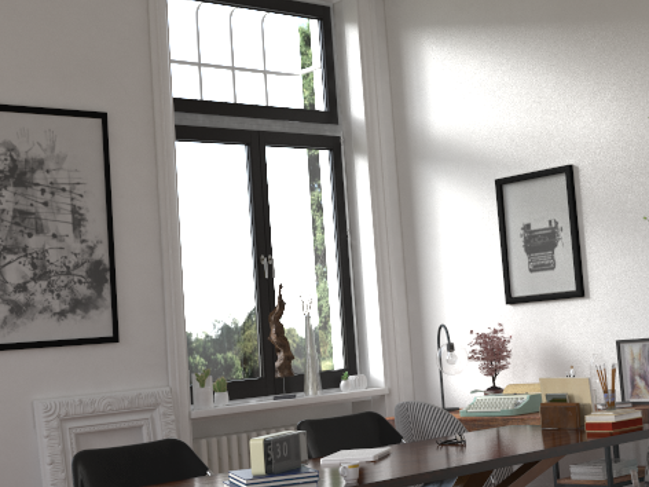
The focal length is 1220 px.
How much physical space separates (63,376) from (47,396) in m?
0.14

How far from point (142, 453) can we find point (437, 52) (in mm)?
3869

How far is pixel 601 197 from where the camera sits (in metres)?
7.18

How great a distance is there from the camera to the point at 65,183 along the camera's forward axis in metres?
7.00

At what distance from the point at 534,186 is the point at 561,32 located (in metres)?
0.98

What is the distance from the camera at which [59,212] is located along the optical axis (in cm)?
696

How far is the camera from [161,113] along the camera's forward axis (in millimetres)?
7420

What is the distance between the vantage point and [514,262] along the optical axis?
7709 millimetres

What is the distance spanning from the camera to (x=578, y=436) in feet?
16.9

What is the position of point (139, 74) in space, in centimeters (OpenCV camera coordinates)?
(-109, -100, 739)

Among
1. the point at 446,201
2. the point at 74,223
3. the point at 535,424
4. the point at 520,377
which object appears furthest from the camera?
the point at 446,201

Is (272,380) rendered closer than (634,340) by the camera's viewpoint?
No

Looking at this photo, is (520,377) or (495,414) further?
(520,377)

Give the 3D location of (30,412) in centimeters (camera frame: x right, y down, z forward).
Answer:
(-155, 89, 676)

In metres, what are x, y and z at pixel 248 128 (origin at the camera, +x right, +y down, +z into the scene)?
(-0.50, -0.76, 8.17)

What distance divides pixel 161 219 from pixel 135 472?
7.30 ft

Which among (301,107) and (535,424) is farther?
(301,107)

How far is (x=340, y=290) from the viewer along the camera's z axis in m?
8.52

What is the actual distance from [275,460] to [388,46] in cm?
500

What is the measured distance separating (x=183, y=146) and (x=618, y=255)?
2.82 metres

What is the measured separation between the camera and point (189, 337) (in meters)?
7.74

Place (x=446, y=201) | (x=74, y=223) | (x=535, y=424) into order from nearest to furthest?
(x=535, y=424) < (x=74, y=223) < (x=446, y=201)

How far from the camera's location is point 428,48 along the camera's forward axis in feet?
27.4
